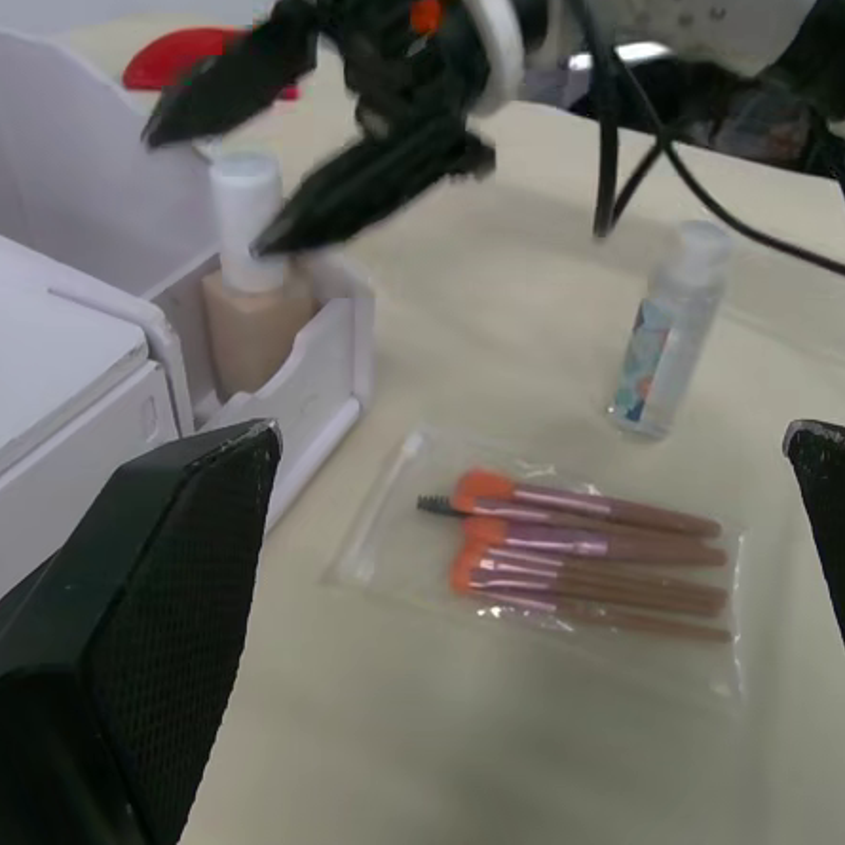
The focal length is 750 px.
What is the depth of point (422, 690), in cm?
25.1
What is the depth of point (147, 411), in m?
0.19
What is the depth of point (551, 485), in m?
0.33
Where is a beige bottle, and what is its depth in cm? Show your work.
Position in the image: (257, 302)
Opposite edges: (203, 281), (289, 267)
Size in the image = sqrt((289 - 203)^2 + (281 - 267)^2) = 87 px
Real size: about 3.2 cm
Depth = focal length * real size / size in the image = 750 * 3.2 / 87 = 27.6 cm
